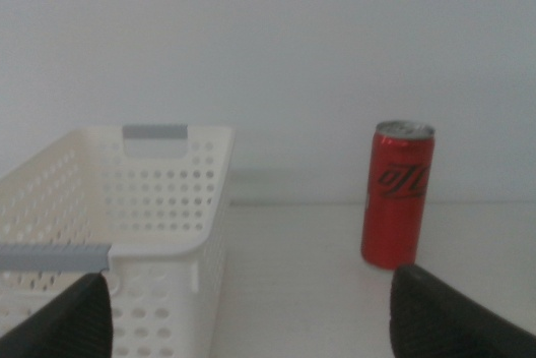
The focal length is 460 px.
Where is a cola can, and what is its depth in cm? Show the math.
Position in the image: (399, 195)
Endpoints: (385, 268), (406, 122)
Size in the image = sqrt((406 - 385)**2 + (268 - 122)**2) = 148 px
Real size ~ 15.3 cm
Distance = focal length * real size / size in the image = 460 * 15.3 / 148 = 47.6 cm
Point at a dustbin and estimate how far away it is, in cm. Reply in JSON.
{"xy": [115, 203], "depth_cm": 54.6}
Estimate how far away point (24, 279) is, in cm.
29.5
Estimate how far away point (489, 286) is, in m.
0.47
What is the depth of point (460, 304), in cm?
9.3
